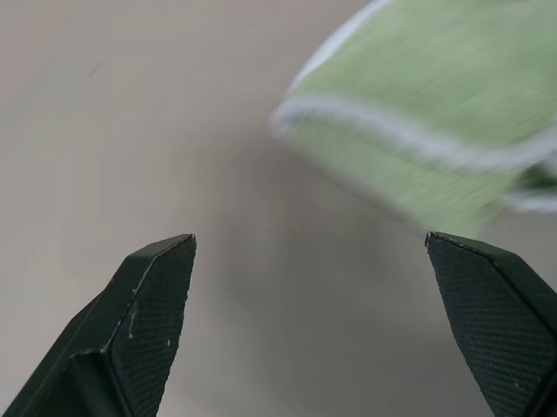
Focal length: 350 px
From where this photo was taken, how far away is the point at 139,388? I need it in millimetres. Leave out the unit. 64
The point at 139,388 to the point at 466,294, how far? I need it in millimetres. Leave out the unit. 75
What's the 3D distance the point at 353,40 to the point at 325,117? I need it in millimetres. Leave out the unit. 39
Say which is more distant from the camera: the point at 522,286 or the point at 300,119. point at 300,119
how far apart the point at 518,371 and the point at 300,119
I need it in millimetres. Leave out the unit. 115
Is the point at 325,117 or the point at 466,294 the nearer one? point at 466,294
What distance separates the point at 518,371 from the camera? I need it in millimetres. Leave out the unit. 63
